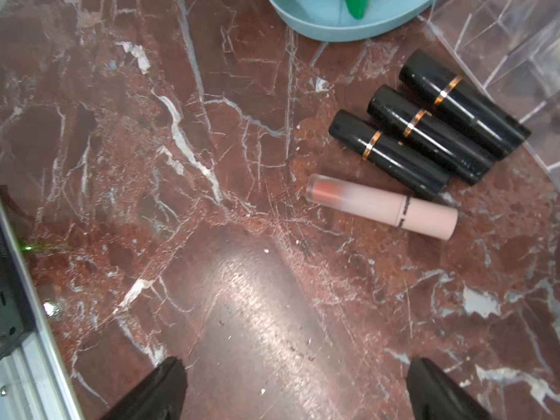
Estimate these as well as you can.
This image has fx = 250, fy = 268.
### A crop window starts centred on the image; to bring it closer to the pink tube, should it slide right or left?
right

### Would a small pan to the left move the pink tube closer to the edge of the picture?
yes

